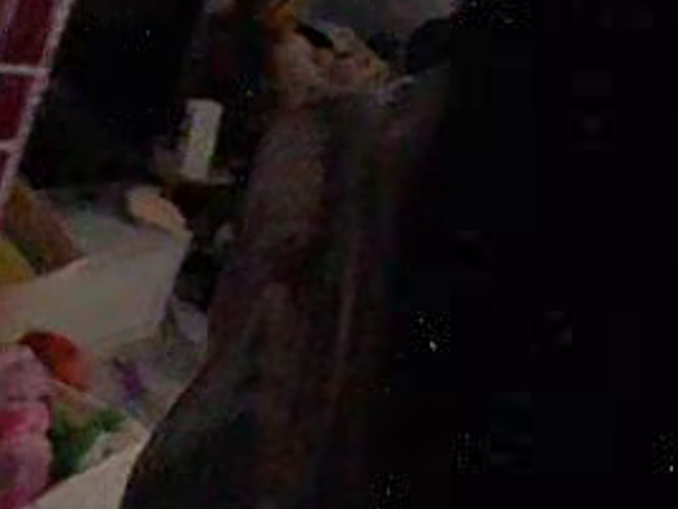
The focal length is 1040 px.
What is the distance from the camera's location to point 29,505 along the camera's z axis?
0.97m

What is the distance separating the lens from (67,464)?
1.06m

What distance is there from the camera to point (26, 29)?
58.2cm

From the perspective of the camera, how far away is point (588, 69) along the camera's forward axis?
0.06 m
